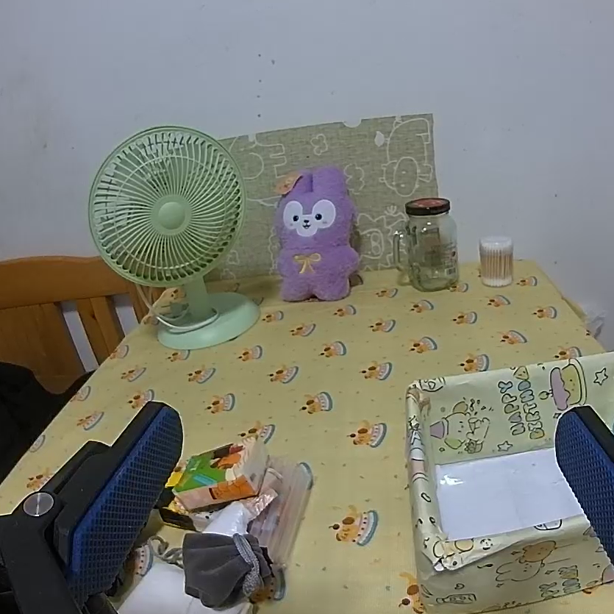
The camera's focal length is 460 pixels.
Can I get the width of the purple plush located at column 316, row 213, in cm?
About 12 cm
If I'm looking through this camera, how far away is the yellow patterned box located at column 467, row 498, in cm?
About 32 cm
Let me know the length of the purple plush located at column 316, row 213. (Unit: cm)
About 23 cm
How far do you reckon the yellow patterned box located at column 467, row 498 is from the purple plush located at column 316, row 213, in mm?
About 527 mm
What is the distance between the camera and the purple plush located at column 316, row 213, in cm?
About 74 cm
